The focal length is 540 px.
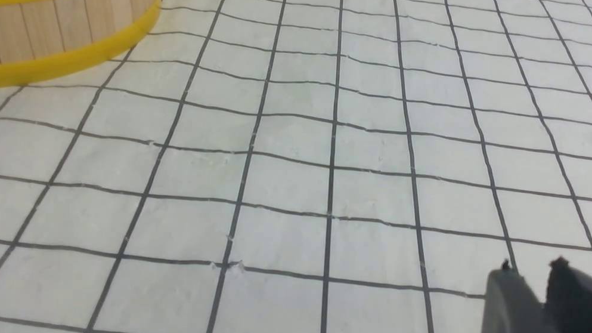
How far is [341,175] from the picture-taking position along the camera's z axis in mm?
317

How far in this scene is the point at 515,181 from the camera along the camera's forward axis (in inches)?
12.86

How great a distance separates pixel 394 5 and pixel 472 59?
0.101 metres

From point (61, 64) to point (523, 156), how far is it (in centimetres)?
30.3

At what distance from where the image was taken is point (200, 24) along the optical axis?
43.1cm

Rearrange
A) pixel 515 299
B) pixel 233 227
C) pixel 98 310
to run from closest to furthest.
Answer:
pixel 515 299 → pixel 98 310 → pixel 233 227

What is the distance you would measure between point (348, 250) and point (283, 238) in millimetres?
34

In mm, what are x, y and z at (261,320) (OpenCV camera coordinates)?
(-15, 69, 241)

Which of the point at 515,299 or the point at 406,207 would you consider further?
the point at 406,207

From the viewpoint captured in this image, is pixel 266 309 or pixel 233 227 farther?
pixel 233 227

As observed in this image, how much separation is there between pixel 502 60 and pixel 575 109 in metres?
0.073

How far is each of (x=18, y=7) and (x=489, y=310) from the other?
0.317 meters

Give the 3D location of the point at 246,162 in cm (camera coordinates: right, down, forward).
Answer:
(-2.9, -0.3, 31.8)

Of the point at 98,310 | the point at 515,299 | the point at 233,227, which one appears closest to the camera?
the point at 515,299

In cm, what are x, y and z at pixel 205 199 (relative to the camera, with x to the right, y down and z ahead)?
(-4.9, 1.8, 29.3)

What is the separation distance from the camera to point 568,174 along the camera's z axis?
1.103 feet

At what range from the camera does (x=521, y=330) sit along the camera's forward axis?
0.086 meters

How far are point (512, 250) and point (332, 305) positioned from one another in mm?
107

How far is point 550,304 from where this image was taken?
10.0cm

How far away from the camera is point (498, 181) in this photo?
0.324 metres

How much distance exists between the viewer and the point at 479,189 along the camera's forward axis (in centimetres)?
31.8

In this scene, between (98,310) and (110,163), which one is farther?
(110,163)

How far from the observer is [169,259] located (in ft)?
0.860
